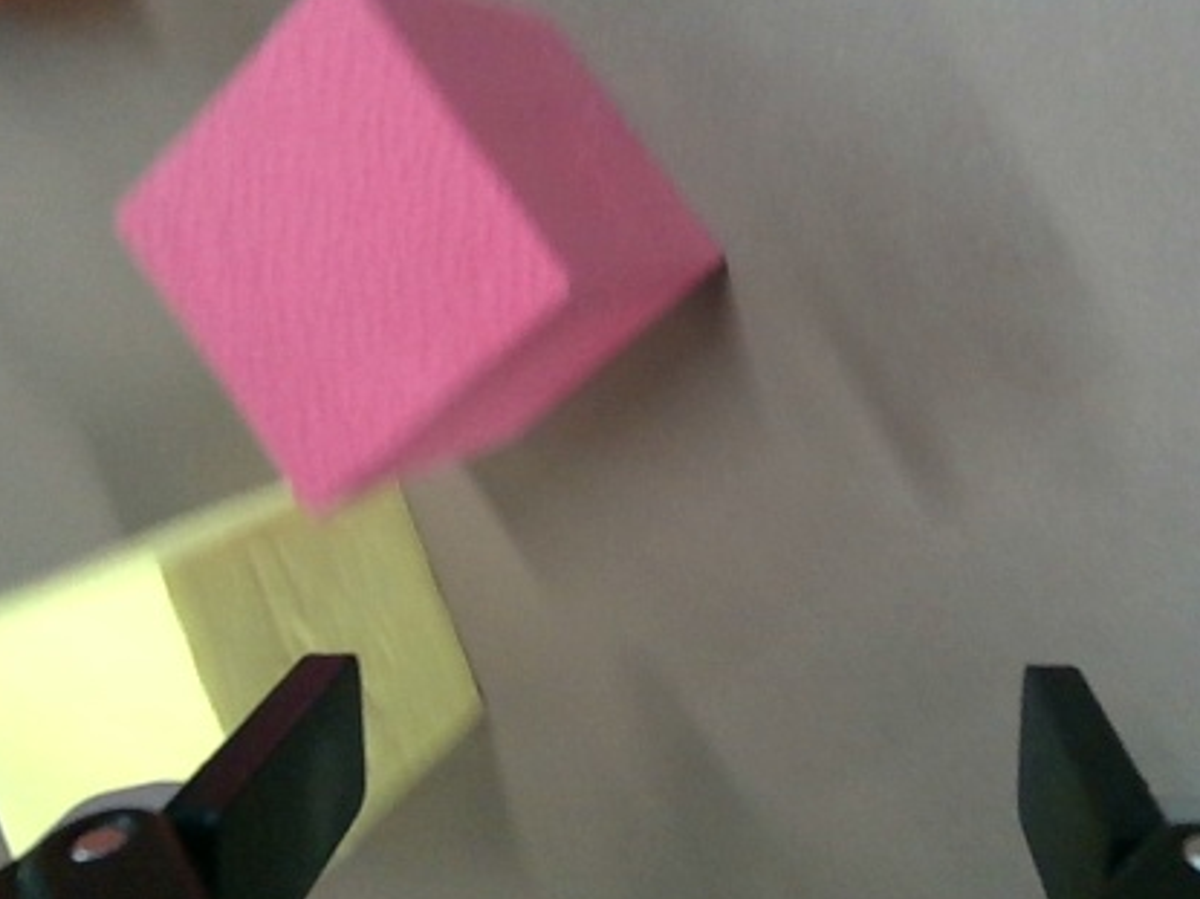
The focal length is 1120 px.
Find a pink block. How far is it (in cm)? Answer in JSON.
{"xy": [412, 226], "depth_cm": 16.0}
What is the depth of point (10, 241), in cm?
26.3
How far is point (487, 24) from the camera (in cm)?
18.8
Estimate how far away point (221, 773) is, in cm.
11.8
